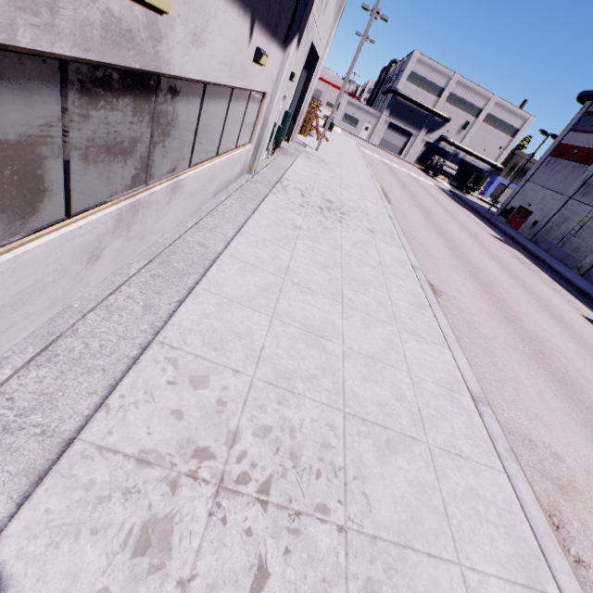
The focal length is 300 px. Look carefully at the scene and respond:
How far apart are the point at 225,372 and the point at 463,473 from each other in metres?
3.30

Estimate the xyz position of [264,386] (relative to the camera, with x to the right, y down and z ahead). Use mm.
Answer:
(-390, 1103, 3619)

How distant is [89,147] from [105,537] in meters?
3.41

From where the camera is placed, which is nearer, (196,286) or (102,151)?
(102,151)

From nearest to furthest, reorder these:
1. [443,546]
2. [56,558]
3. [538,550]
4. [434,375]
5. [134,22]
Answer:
1. [56,558]
2. [134,22]
3. [443,546]
4. [538,550]
5. [434,375]

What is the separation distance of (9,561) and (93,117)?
355cm

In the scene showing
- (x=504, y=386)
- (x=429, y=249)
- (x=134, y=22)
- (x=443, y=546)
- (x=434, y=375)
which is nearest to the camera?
(x=134, y=22)

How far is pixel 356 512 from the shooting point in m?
2.90

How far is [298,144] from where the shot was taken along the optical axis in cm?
2042

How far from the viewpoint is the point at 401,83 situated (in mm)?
52812

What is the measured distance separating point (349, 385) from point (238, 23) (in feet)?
19.7

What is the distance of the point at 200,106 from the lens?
4988mm

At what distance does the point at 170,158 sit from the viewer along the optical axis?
4762 millimetres

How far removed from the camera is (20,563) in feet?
6.10

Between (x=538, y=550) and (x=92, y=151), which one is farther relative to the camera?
(x=538, y=550)

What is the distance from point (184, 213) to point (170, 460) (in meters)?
4.76

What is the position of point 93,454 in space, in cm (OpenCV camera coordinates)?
(-167, 130, 243)

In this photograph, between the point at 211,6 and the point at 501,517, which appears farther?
the point at 211,6

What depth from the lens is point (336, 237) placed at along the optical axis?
28.5ft

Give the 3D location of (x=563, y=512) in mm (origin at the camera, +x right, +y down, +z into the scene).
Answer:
(3899, 3155, 4324)

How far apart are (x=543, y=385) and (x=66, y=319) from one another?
31.6 feet

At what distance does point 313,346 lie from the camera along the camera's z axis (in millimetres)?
4543

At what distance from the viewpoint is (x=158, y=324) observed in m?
3.89
